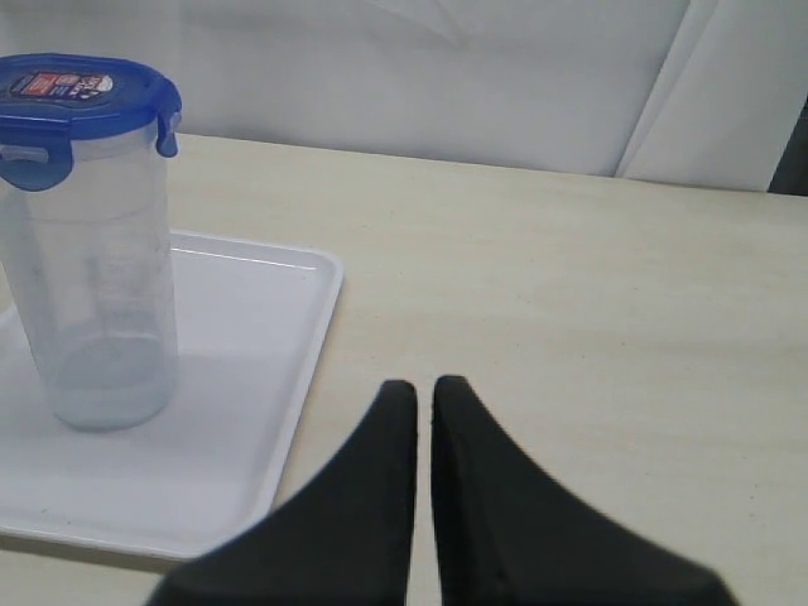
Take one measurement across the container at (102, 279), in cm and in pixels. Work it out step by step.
Physical span ≈ 19.7 cm
Edges: (90, 57), (90, 429)
Apparent span = 429 - 57 = 372 px
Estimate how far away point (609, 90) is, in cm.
67.9
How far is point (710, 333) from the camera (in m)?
0.493
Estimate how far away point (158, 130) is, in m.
0.270
